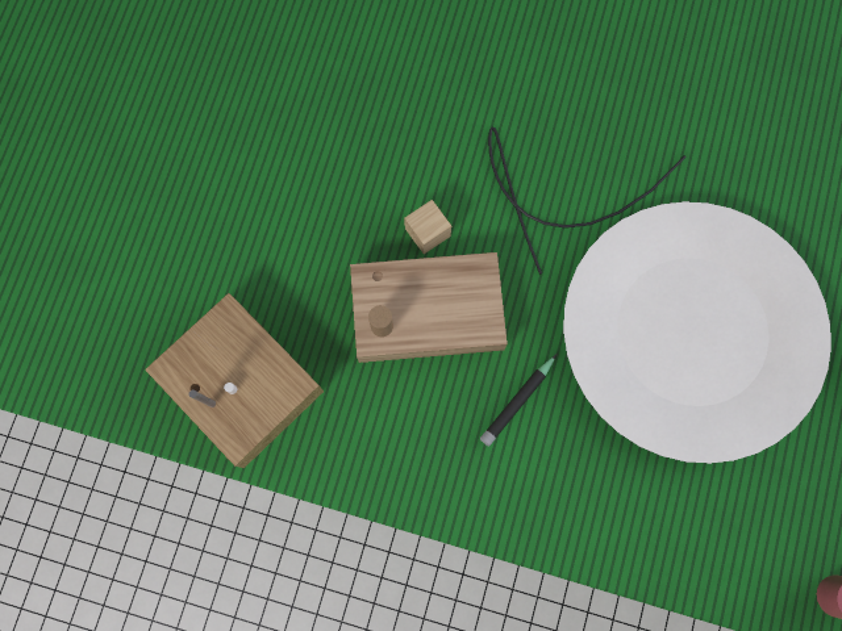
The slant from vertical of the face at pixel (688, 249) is 71 deg.
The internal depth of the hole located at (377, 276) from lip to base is 4 mm.
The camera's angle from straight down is 13 deg.
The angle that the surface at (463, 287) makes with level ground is 0 deg.
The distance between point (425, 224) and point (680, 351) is 255 mm.
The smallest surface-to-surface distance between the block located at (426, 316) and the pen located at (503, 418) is 33 mm.
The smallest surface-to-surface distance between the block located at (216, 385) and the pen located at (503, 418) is 144 mm.
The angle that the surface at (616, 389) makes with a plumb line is 78 deg.
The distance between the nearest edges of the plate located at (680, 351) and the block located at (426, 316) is 53 mm.
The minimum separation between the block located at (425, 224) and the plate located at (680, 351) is 117 mm.
